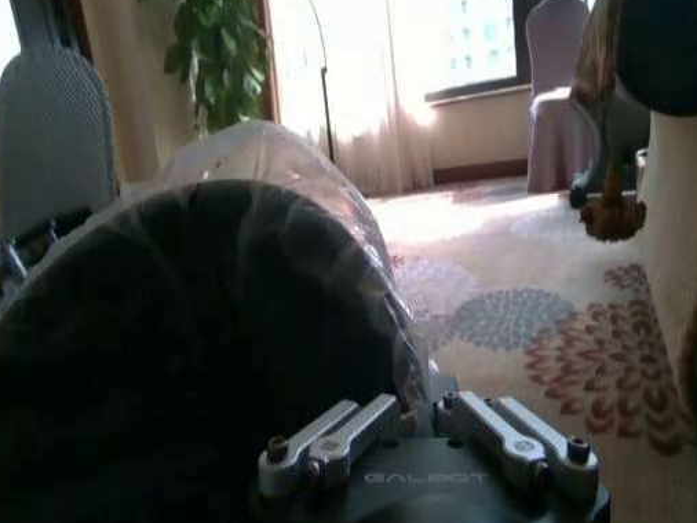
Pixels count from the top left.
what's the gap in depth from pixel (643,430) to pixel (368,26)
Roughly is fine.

101 in.

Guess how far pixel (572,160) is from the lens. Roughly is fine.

96 in.

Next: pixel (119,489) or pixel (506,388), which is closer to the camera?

Pixel (119,489).

